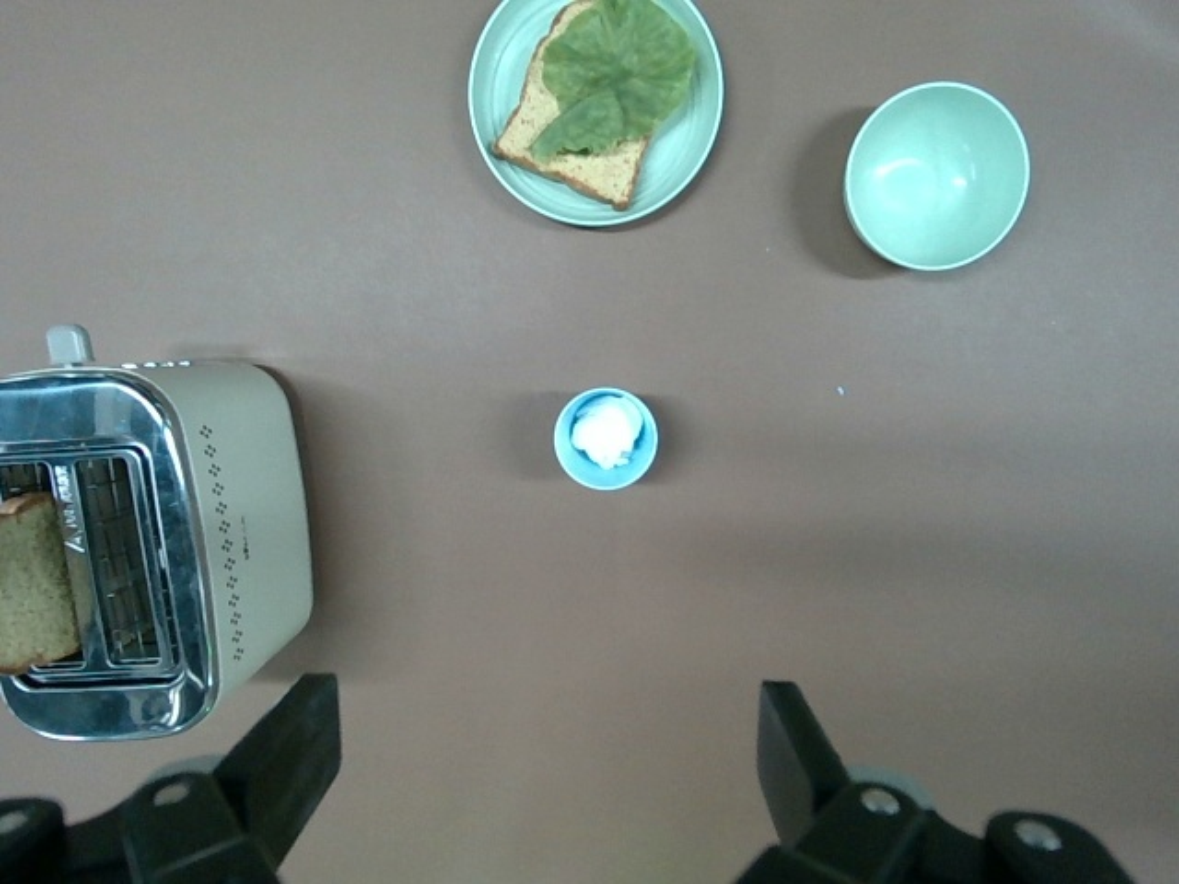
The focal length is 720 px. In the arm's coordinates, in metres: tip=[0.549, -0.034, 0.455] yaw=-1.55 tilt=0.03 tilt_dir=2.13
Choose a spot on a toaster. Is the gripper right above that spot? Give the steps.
Toaster: at (166, 461)
Going straight down, the gripper lands at: (597, 478)
Offset right in the picture ≈ -0.271 m
Offset up in the picture ≈ 0.031 m
Picture right, in the arm's axes = (cos(yaw), sin(yaw)) = (cos(-1.55), sin(-1.55)) = (0.021, -1.000)
Picture up, in the arm's axes = (-sin(yaw), cos(yaw)) = (1.000, 0.021)
Move = offset right * picture right + offset up * picture up = -0.271 * (0.021, -1.000) + 0.031 * (1.000, 0.021) = (0.025, 0.272) m
Goal = tip + move = (0.549, -0.034) + (0.025, 0.272) = (0.574, 0.238) m
Distance to move = sqrt(0.025^2 + 0.272^2) = 0.273 m
Lined up (within 0.02 m)? 0.273 >= 0.02, so no
